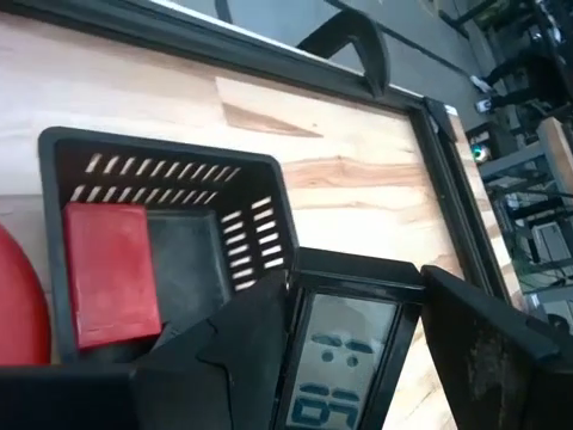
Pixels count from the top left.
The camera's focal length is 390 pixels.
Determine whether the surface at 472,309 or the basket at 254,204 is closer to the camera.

the surface at 472,309

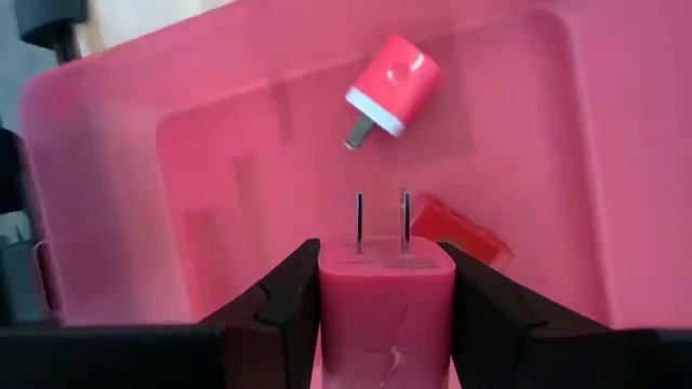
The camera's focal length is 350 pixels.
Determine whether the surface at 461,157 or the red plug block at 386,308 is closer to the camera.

the red plug block at 386,308

